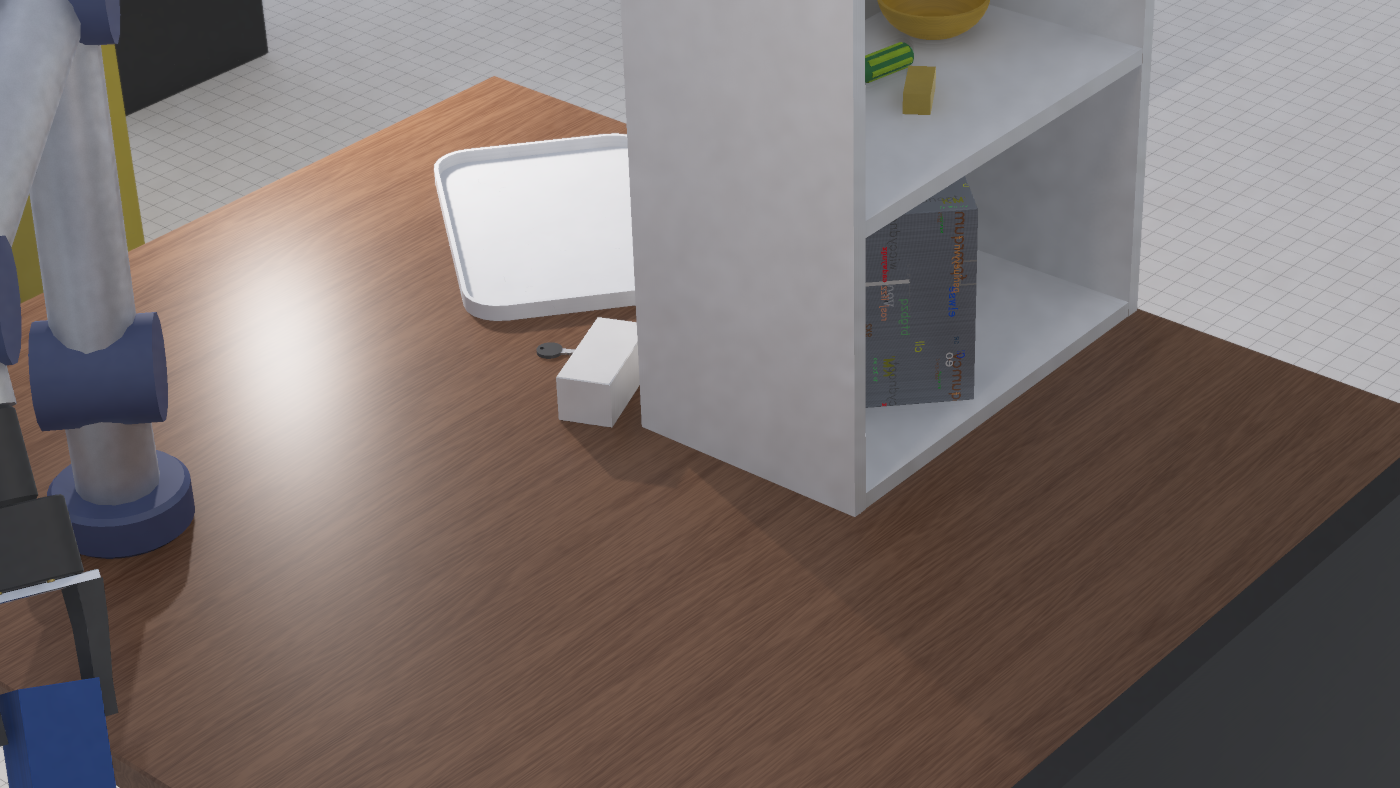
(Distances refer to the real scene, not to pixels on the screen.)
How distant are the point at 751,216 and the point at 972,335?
23.8cm

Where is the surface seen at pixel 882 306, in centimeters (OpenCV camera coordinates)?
(13.8, -6.6, 212.3)

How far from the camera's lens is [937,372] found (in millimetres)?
2158

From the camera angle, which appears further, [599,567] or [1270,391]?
[1270,391]

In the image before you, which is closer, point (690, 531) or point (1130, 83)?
point (690, 531)

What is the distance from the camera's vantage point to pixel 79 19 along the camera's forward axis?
1.890m

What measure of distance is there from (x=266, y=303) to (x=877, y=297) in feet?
1.837

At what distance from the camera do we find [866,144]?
2.051 m

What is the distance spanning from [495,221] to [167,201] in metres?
1.611

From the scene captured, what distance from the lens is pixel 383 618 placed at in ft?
6.481

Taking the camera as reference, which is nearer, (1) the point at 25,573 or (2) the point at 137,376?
(1) the point at 25,573

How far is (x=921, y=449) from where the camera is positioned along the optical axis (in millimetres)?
2116

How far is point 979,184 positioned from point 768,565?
1.589 ft

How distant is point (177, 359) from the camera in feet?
7.525

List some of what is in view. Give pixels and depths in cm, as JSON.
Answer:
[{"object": "block", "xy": [919, 90], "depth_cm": 208.7}]

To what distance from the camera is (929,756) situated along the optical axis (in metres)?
1.825

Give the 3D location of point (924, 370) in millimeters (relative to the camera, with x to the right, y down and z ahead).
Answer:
(173, -18, 2156)

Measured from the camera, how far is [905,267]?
6.914 feet
